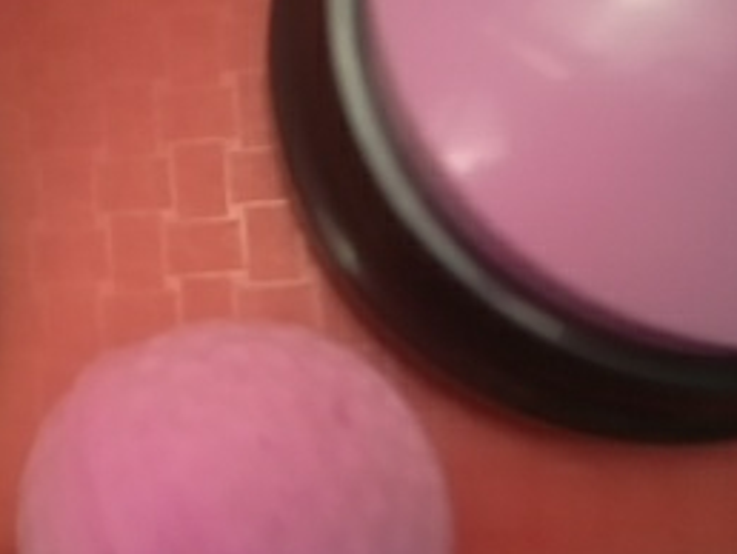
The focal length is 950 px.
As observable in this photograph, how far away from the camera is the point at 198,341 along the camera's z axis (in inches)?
3.40

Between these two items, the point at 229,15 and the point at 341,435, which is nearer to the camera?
the point at 341,435

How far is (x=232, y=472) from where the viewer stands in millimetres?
79

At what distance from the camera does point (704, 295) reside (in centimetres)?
8.6

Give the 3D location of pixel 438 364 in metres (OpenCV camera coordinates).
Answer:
(0.008, 0.009, 0.106)

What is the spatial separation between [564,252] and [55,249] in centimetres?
6.2

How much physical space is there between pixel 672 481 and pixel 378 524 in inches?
1.96

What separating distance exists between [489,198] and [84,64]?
0.195ft

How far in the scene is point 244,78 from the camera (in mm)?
120

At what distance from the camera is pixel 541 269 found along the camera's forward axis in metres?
0.086

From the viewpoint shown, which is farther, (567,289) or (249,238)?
(249,238)

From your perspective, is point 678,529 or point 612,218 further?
point 678,529

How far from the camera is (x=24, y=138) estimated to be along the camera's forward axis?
116mm

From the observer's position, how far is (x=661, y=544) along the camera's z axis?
0.116 metres

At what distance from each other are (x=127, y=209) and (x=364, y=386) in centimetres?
4.5

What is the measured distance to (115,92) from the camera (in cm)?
11.8

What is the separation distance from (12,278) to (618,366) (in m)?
0.071

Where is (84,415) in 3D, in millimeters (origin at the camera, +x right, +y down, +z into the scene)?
(-25, 12, 82)

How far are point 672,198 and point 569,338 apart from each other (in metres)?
0.015

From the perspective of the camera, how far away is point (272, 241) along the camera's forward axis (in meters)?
0.117

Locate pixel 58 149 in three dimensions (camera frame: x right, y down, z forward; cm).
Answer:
(-3.8, -1.6, 11.6)
